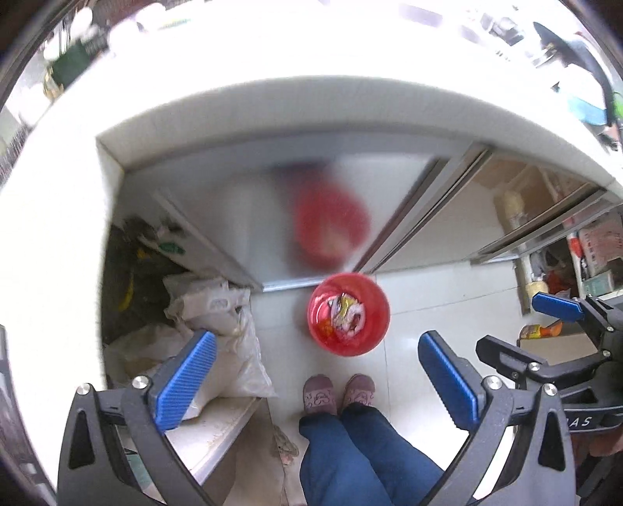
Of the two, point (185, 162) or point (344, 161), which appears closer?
point (185, 162)

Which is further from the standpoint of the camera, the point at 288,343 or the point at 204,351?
the point at 288,343

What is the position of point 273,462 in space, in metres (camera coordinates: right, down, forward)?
(-0.144, 0.700, 0.590)

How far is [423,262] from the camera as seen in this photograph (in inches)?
31.29

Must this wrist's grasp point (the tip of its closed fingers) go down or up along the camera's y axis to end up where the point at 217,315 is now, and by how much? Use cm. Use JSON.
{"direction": "down", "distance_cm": 10.7}

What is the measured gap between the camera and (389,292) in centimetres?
83.9

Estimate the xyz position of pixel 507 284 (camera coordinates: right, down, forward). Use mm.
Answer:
(918, 115, 860)

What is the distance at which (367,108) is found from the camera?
12.7 cm

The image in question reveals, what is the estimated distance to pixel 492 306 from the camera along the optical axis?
32.70 inches

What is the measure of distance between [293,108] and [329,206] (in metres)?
0.181

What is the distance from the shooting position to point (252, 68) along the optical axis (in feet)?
0.312

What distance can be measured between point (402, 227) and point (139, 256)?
49.5 centimetres

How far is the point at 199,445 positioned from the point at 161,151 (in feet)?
1.392

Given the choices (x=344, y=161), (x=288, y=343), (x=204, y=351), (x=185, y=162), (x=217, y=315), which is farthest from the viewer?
(x=288, y=343)

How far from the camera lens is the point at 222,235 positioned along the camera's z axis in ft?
1.101

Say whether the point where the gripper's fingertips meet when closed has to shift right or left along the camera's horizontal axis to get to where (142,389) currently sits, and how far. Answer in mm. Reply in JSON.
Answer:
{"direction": "left", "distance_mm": 63}

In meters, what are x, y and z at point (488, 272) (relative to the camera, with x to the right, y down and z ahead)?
(0.786, 0.053, 0.874)

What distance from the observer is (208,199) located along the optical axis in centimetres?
23.0

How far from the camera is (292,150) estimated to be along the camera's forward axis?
17.2 cm

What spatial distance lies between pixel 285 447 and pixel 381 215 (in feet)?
2.702

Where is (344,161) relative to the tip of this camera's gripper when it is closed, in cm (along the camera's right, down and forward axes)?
(2.7, -12.4, 7.0)

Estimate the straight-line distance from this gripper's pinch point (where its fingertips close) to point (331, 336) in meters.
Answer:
0.633

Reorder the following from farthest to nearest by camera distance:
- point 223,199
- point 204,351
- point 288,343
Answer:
point 288,343, point 223,199, point 204,351

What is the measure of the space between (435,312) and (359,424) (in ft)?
1.692

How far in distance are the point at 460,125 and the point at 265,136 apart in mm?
150

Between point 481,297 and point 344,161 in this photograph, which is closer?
point 344,161

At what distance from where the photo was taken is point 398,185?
262 mm
